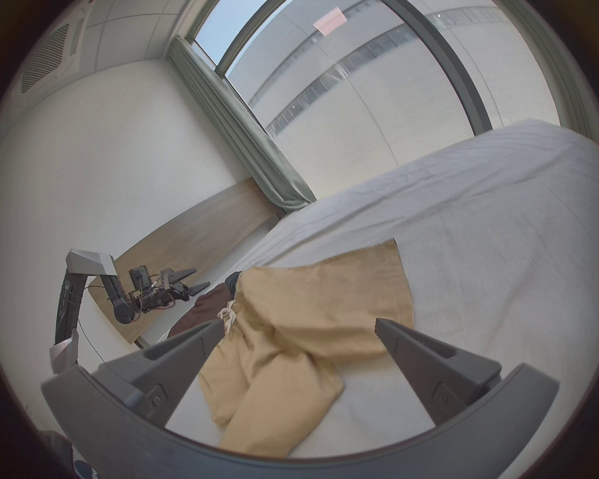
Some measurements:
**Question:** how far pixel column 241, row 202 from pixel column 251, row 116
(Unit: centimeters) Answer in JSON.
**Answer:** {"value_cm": 76.7}

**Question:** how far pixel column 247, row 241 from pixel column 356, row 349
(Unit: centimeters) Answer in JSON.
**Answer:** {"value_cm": 117.7}

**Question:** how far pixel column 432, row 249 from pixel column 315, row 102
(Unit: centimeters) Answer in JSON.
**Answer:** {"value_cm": 122.7}

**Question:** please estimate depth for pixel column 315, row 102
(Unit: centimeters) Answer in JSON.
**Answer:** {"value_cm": 93.3}

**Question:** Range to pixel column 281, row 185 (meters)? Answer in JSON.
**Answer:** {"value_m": 1.279}

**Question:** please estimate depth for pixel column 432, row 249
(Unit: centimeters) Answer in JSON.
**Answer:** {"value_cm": 22.5}

